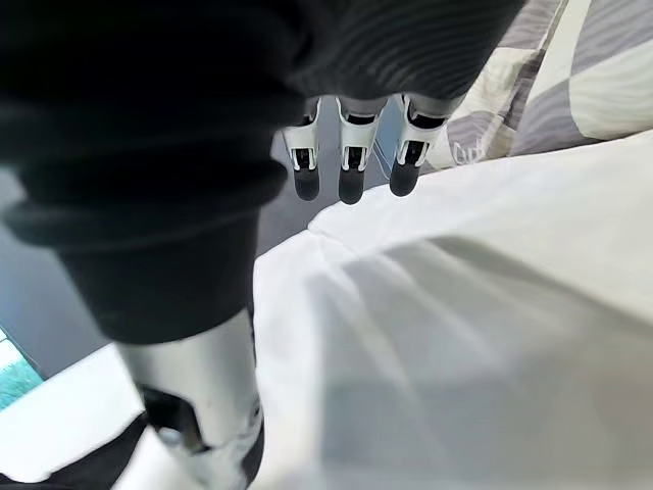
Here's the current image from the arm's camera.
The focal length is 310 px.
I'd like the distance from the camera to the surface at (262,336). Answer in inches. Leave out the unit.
8.5
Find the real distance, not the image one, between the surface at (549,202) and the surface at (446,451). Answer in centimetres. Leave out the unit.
17.2
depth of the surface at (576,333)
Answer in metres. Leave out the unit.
0.135
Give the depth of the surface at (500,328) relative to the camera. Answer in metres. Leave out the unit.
0.152
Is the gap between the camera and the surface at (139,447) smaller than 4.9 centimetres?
nope
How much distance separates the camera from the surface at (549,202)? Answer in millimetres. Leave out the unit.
202
